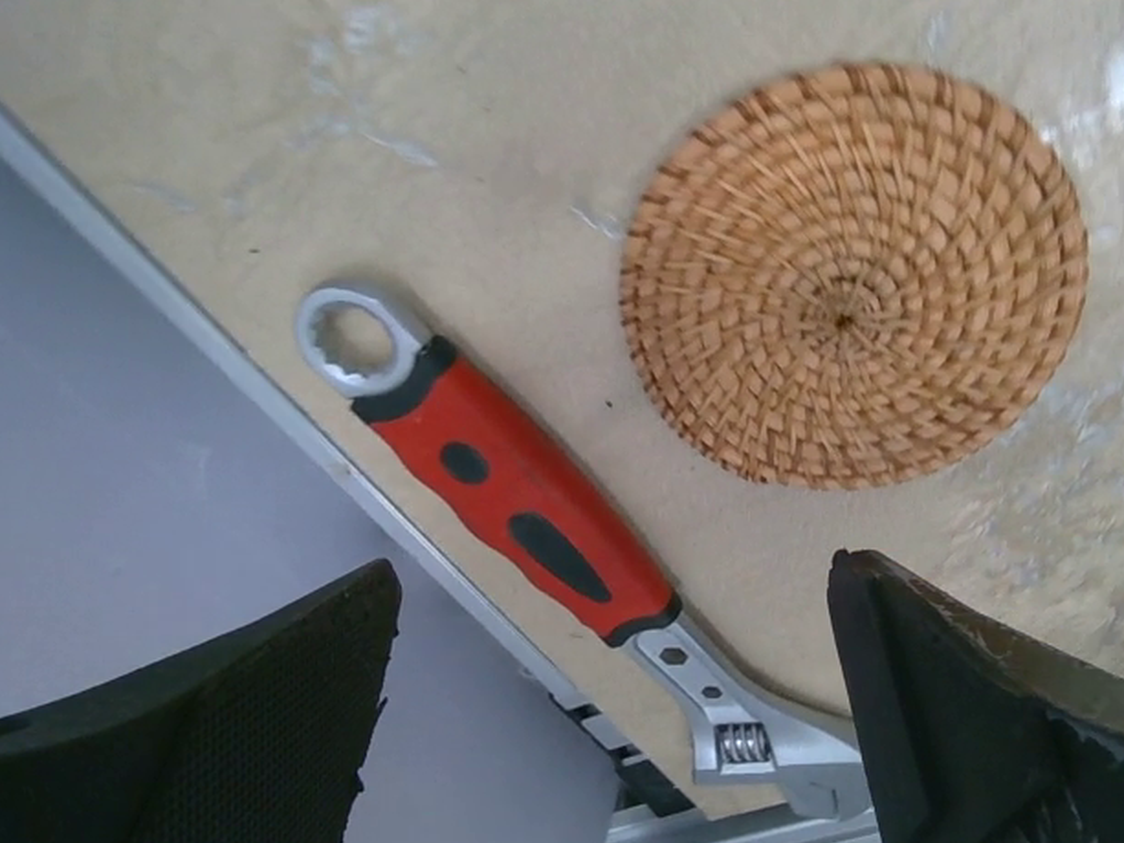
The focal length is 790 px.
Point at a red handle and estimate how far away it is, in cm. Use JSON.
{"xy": [464, 438], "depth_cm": 20.4}
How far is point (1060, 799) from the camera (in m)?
0.071
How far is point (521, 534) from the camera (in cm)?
22.0
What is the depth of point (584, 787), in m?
0.335
